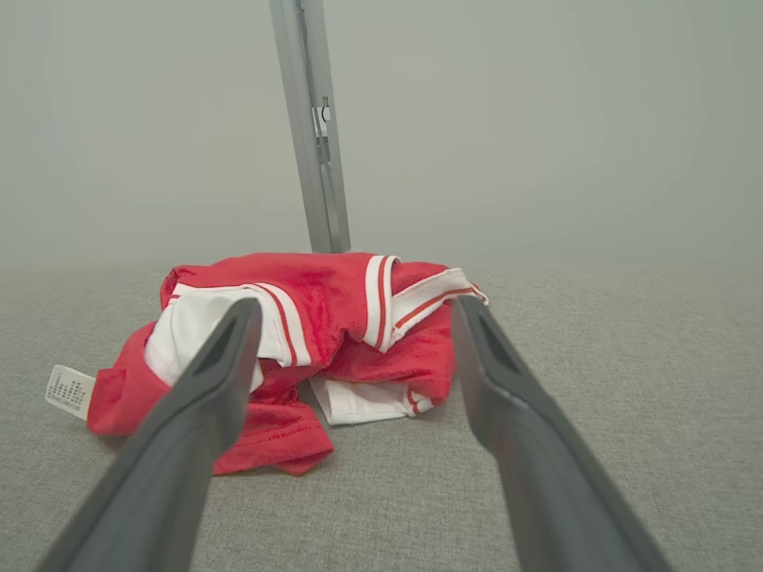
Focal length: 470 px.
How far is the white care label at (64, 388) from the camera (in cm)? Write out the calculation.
Real size ~ 2.7 cm
Opposite edges: (48, 381), (90, 399)
Apparent size = sqrt((90 - 48)**2 + (399 - 381)**2) = 46 px
Depth = focal length * real size / apparent size = 470 * 2.7 / 46 = 27.6 cm
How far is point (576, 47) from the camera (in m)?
0.60
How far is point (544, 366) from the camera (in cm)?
29.2
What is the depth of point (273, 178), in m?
0.79
